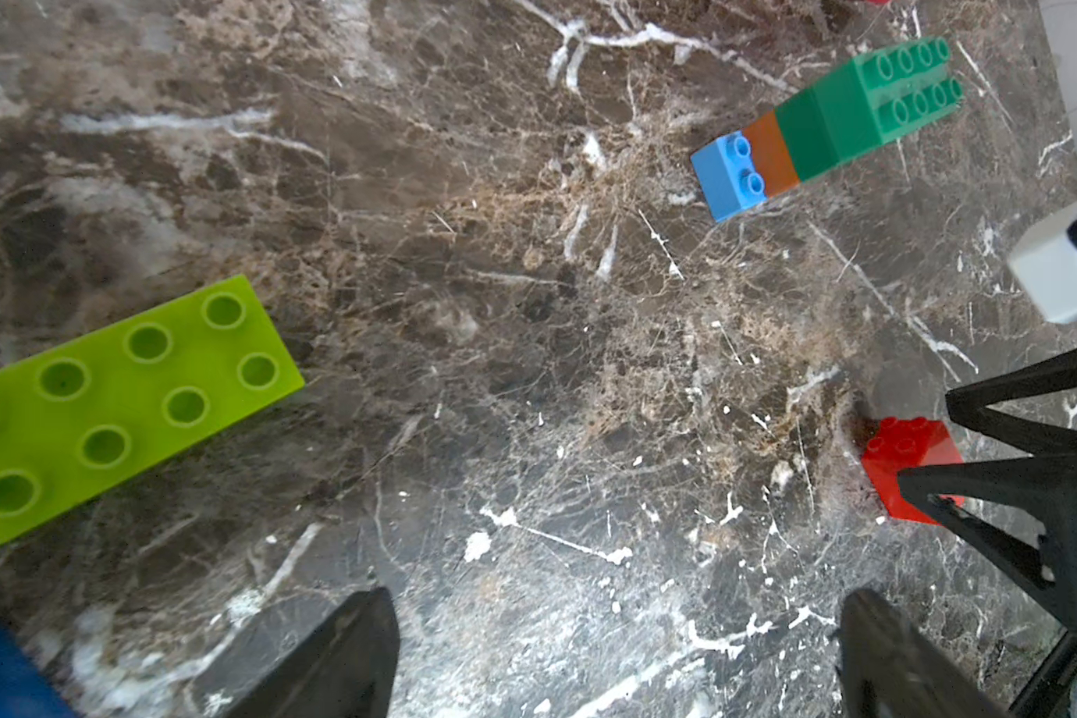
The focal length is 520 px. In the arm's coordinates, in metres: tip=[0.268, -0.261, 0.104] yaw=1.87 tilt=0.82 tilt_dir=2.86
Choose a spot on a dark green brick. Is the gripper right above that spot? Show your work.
Dark green brick: at (867, 105)
Spot straight below the gripper: (466, 532)
Offset right in the image ≈ 0.119 m
Offset up in the image ≈ 0.140 m
Image right, in the arm's axes = (cos(yaw), sin(yaw)) = (cos(1.87), sin(1.87)) = (-0.295, 0.956)
Image up, in the arm's axes = (-sin(yaw), cos(yaw)) = (-0.956, -0.295)
Move = offset right · image right + offset up · image up = 0.119 · (-0.295, 0.956) + 0.140 · (-0.956, -0.295) = (-0.169, 0.072) m
New position = tip + move = (0.268, -0.261) + (-0.169, 0.072) = (0.099, -0.189) m
Length of the move = √((-0.169)² + 0.072²) = 0.184 m
Lined up (within 0.02 m)? 0.184 ≥ 0.02, so no
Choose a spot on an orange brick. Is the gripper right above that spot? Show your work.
Orange brick: at (773, 152)
Spot straight below the gripper: (466, 532)
Offset right in the image ≈ 0.117 m
Offset up in the image ≈ 0.143 m
Image right, in the arm's axes = (cos(yaw), sin(yaw)) = (cos(1.87), sin(1.87)) = (-0.295, 0.956)
Image up, in the arm's axes = (-sin(yaw), cos(yaw)) = (-0.956, -0.295)
Move = offset right · image right + offset up · image up = 0.117 · (-0.295, 0.956) + 0.143 · (-0.956, -0.295) = (-0.171, 0.070) m
New position = tip + move = (0.268, -0.261) + (-0.171, 0.070) = (0.097, -0.191) m
Length of the move = √((-0.171)² + 0.070²) = 0.185 m
Lined up (within 0.02 m)? 0.185 ≥ 0.02, so no
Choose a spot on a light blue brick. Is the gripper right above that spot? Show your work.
Light blue brick: at (729, 178)
Spot straight below the gripper: (466, 532)
Offset right in the image ≈ 0.104 m
Offset up in the image ≈ 0.133 m
Image right, in the arm's axes = (cos(yaw), sin(yaw)) = (cos(1.87), sin(1.87)) = (-0.295, 0.956)
Image up, in the arm's axes = (-sin(yaw), cos(yaw)) = (-0.956, -0.295)
Move = offset right · image right + offset up · image up = 0.104 · (-0.295, 0.956) + 0.133 · (-0.956, -0.295) = (-0.158, 0.060) m
New position = tip + move = (0.268, -0.261) + (-0.158, 0.060) = (0.110, -0.201) m
Length of the move = √((-0.158)² + 0.060²) = 0.169 m
Lined up (within 0.02 m)? 0.169 ≥ 0.02, so no
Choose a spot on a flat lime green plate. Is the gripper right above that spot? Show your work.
Flat lime green plate: at (104, 404)
Spot straight below the gripper: (466, 532)
Offset right in the image ≈ -0.091 m
Offset up in the image ≈ 0.037 m
Image right, in the arm's axes = (cos(yaw), sin(yaw)) = (cos(1.87), sin(1.87)) = (-0.295, 0.956)
Image up, in the arm's axes = (-sin(yaw), cos(yaw)) = (-0.956, -0.295)
Move = offset right · image right + offset up · image up = -0.091 · (-0.295, 0.956) + 0.037 · (-0.956, -0.295) = (-0.009, -0.098) m
New position = tip + move = (0.268, -0.261) + (-0.009, -0.098) = (0.259, -0.359) m
Length of the move = √((-0.009)² + (-0.098)²) = 0.098 m
Lined up (within 0.02 m)? 0.098 ≥ 0.02, so no
